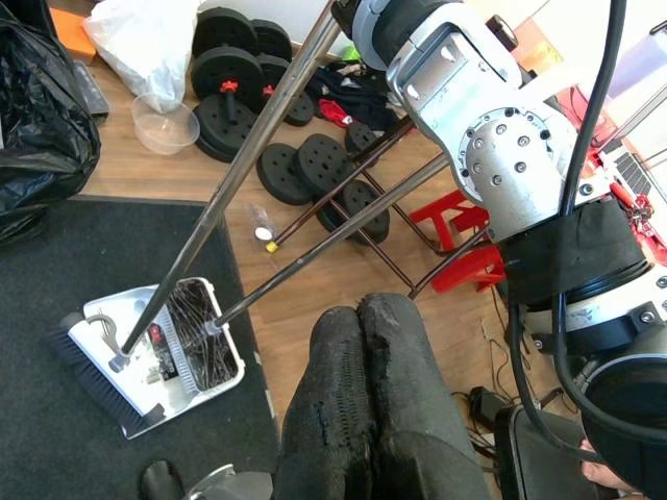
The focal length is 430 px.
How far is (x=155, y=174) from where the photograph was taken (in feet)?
3.384

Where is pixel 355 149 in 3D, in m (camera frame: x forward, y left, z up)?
(1.578, -0.057, 0.379)

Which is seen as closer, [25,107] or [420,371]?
[420,371]

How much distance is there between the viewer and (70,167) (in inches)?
27.75

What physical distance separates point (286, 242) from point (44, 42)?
0.694 m

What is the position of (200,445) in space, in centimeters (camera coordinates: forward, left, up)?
(83.7, 28.1, -39.0)

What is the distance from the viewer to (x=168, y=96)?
1087 millimetres

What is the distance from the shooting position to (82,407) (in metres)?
0.740

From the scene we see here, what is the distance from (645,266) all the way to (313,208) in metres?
1.010

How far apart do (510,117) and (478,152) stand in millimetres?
24

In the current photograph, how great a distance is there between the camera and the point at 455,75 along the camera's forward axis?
0.239 metres

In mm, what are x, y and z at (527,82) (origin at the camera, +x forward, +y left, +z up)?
(233, -104, 93)

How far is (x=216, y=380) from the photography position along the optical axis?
84.5 centimetres

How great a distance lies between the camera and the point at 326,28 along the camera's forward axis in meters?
0.325

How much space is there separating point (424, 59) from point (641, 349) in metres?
0.194

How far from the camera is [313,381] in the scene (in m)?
0.073

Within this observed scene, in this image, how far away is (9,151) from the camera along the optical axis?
66.4cm

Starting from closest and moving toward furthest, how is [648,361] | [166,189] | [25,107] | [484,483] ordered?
1. [484,483]
2. [648,361]
3. [25,107]
4. [166,189]

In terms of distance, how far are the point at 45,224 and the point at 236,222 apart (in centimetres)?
43.4

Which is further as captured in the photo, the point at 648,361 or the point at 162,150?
the point at 162,150

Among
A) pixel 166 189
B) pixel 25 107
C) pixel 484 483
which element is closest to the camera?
pixel 484 483

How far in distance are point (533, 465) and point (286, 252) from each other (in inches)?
30.46

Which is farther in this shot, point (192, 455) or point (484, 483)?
point (192, 455)
